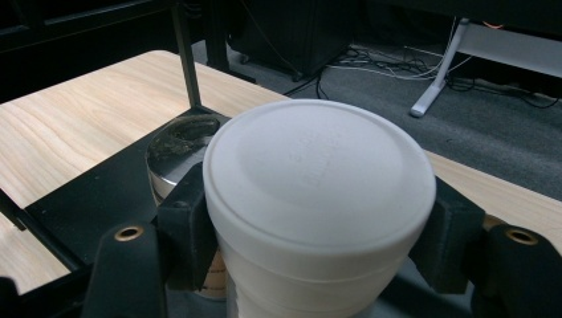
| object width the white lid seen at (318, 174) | 5.3 centimetres |
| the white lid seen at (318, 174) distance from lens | 6.9 centimetres |
